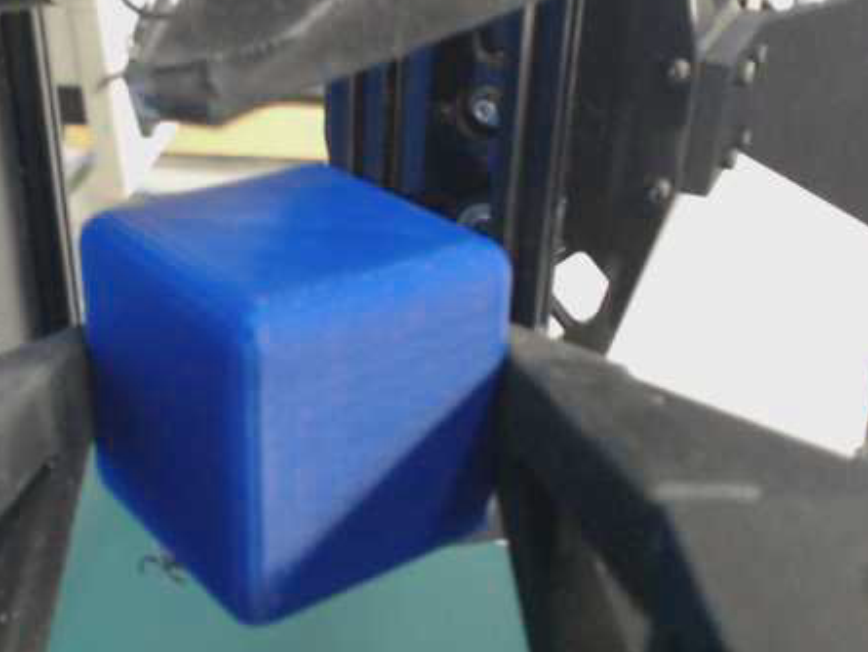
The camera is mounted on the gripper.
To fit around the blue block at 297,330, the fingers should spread 4.7 cm.
